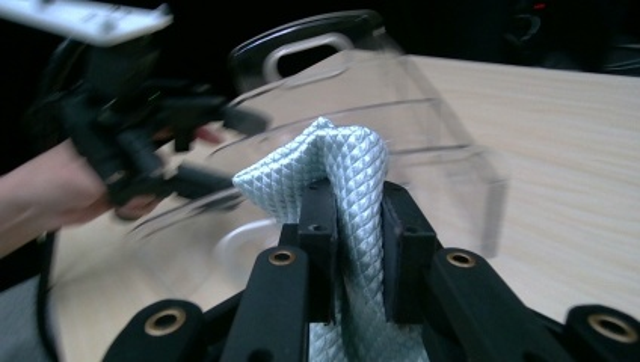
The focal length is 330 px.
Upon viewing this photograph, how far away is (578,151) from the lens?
306 millimetres

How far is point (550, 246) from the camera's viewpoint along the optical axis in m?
0.237

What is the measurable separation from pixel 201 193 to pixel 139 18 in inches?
4.68

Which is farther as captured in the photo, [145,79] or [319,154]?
[145,79]

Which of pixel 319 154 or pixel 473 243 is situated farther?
pixel 473 243

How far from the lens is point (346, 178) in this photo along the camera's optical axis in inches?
3.57

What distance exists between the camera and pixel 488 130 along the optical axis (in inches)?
14.34

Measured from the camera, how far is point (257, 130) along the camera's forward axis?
0.279 meters

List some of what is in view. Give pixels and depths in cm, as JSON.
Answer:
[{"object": "cloth", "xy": [332, 159], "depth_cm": 9.5}, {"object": "organizer", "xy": [423, 97], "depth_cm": 45.7}]

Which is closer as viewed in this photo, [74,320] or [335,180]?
[335,180]

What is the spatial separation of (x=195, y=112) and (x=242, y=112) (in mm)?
37

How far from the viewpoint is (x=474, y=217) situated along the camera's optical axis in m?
0.273

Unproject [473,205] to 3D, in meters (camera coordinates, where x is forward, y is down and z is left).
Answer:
(0.284, 0.022, -0.133)

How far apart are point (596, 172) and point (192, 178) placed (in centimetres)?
32.7

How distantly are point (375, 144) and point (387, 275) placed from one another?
3.5cm

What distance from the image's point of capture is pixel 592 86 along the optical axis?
1.261 ft

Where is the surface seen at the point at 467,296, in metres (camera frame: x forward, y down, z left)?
(0.056, 0.020, -0.025)

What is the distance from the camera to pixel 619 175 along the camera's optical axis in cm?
27.3
